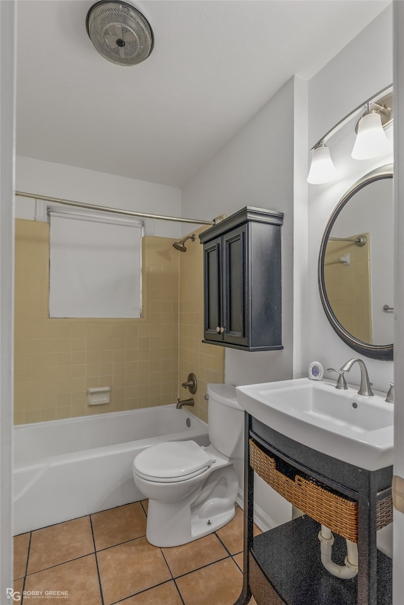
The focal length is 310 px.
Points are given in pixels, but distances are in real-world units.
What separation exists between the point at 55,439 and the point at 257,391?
1970 millimetres

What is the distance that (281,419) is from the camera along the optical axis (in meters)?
1.04

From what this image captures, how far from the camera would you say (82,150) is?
242cm

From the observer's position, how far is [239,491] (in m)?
2.03

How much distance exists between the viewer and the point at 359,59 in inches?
55.0

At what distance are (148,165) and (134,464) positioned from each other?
7.39 feet

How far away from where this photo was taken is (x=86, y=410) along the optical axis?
8.71 ft

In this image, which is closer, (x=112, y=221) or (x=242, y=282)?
(x=242, y=282)

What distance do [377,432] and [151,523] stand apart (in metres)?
1.44

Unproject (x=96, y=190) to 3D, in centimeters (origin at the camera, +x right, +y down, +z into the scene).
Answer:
(-93, -99, 278)

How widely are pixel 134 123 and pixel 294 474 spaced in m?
2.18

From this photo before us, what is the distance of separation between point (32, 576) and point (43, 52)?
2.51m

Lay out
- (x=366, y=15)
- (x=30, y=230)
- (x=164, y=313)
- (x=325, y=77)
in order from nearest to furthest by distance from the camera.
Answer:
(x=366, y=15) → (x=325, y=77) → (x=30, y=230) → (x=164, y=313)

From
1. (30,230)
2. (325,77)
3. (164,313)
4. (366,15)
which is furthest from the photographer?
(164,313)

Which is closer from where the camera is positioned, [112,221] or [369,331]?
[369,331]

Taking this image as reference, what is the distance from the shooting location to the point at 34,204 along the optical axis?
2.55 metres

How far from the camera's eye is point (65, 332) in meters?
2.62

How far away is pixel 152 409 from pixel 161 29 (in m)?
2.63

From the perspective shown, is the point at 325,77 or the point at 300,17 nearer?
the point at 300,17

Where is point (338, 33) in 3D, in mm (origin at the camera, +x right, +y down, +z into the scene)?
(609, -1203, 1404)

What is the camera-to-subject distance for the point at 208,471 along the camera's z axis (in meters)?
1.77

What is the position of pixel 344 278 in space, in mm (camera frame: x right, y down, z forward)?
(663, -113, 1453)

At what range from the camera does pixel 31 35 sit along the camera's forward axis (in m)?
1.42
